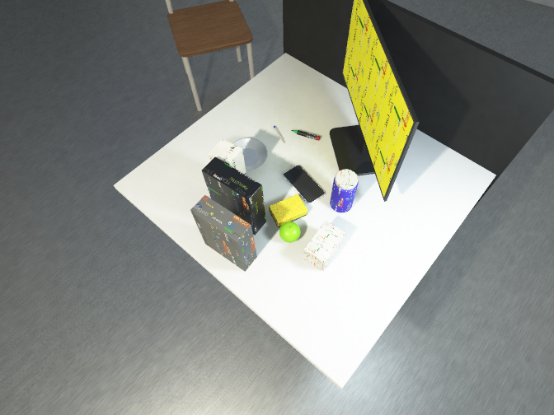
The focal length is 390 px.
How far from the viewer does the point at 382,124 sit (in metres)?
1.10

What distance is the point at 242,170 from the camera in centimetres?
124.2

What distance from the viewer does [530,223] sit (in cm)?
215.9

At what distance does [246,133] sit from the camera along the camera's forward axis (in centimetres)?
146.1

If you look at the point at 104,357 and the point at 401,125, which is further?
the point at 104,357

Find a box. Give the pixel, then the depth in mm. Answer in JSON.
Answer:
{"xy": [225, 232], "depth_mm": 1019}

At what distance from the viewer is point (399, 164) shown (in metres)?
1.01

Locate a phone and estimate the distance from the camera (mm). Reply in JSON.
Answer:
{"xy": [303, 184], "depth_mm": 1332}

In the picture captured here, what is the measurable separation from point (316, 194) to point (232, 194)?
0.33 metres

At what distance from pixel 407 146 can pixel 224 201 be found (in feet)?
1.79

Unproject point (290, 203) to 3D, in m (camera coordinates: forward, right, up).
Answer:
(1.267, 0.045, 0.013)

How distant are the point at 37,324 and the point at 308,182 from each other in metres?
1.56

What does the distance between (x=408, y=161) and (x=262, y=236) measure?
1.919 ft

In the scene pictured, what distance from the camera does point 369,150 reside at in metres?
1.25

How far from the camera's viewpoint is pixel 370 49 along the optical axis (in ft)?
3.64

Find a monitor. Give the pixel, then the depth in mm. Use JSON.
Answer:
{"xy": [373, 105], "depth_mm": 1148}

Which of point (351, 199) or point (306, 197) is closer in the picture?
point (351, 199)

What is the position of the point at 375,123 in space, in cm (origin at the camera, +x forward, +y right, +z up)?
(115.5, 29.3, 24.8)

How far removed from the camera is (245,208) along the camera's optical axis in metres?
1.13

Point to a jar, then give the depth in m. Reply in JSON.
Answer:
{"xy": [344, 190], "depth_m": 1.165}
